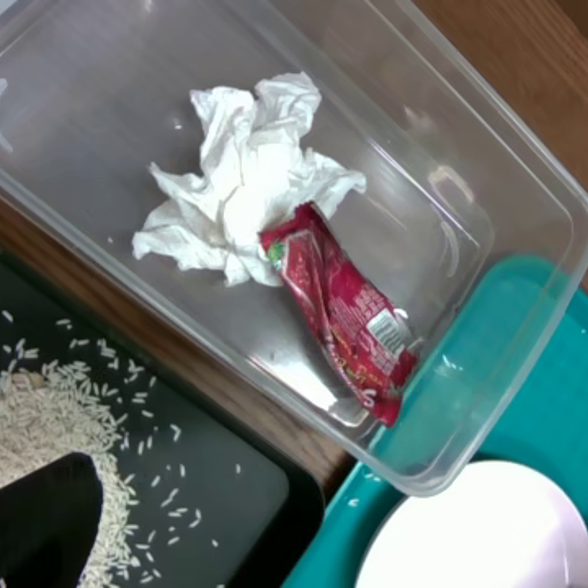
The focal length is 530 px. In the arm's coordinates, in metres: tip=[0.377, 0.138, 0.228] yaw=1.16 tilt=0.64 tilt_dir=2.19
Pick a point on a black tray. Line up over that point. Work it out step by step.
Black tray: at (253, 495)
Spot straight below the gripper: (210, 382)
Error right in the picture ≈ 0.026 m
Error up in the picture ≈ -0.068 m
Picture right, in the arm's axes = (cos(yaw), sin(yaw)) = (cos(1.16), sin(1.16)) = (0.399, 0.917)
Picture up, in the arm's axes = (-sin(yaw), cos(yaw)) = (-0.917, 0.399)
Move = error right × picture right + error up × picture up = 0.026 × (0.399, 0.917) + (-0.068) × (-0.917, 0.399) = (0.073, -0.003) m
New position = tip + move = (0.377, 0.138) + (0.073, -0.003) = (0.450, 0.135) m
Distance to move = √(0.073² + (-0.003)²) = 0.073 m
Lined up already (within 0.02 m)? 0.073 ≥ 0.02, so no
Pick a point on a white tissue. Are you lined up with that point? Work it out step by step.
White tissue: at (262, 177)
Spot straight below the gripper: (210, 382)
Error right in the picture ≈ 0.017 m
Error up in the picture ≈ 0.109 m
Picture right, in the arm's axes = (cos(yaw), sin(yaw)) = (cos(1.16), sin(1.16)) = (0.399, 0.917)
Picture up, in the arm's axes = (-sin(yaw), cos(yaw)) = (-0.917, 0.399)
Move = error right × picture right + error up × picture up = 0.017 × (0.399, 0.917) + 0.109 × (-0.917, 0.399) = (-0.093, 0.059) m
New position = tip + move = (0.377, 0.138) + (-0.093, 0.059) = (0.284, 0.197) m
Distance to move = √((-0.093)² + 0.059²) = 0.110 m
Lined up (within 0.02 m)? 0.110 ≥ 0.02, so no
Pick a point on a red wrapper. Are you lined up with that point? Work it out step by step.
Red wrapper: at (360, 329)
Spot straight below the gripper: (210, 382)
Error right in the picture ≈ 0.083 m
Error up in the picture ≈ 0.032 m
Picture right, in the arm's axes = (cos(yaw), sin(yaw)) = (cos(1.16), sin(1.16)) = (0.399, 0.917)
Picture up, in the arm's axes = (-sin(yaw), cos(yaw)) = (-0.917, 0.399)
Move = error right × picture right + error up × picture up = 0.083 × (0.399, 0.917) + 0.032 × (-0.917, 0.399) = (0.004, 0.089) m
New position = tip + move = (0.377, 0.138) + (0.004, 0.089) = (0.381, 0.227) m
Distance to move = √(0.004² + 0.089²) = 0.089 m
Lined up (within 0.02 m)? 0.089 ≥ 0.02, so no
